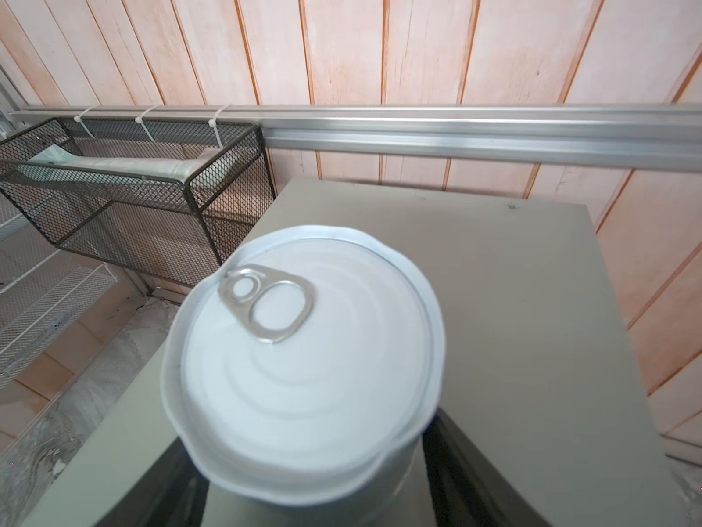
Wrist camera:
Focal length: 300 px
Depth check: is the aluminium rail at column 505, row 131 in front of the pale-blue can at column 306, row 347 from the camera's point of view? (yes/no)
Answer: no
Estimate the depth separation of the point at column 592, row 131 relative to the point at column 120, row 403. (in cm)
Answer: roughly 9.7 cm
Determine whether the point at column 107, row 507 or the point at column 356, row 166 is closer to the camera.
Answer: the point at column 107, row 507
which is deeper the point at column 253, row 105 or the point at column 347, row 388
Answer: the point at column 253, row 105
Could you estimate how far the point at column 634, row 445 is from the camera? (in cm)
Answer: roughly 11.7 cm
how far the point at column 107, row 507 from the pale-blue can at column 306, row 347
(in cm)
Answer: roughly 10.6 cm
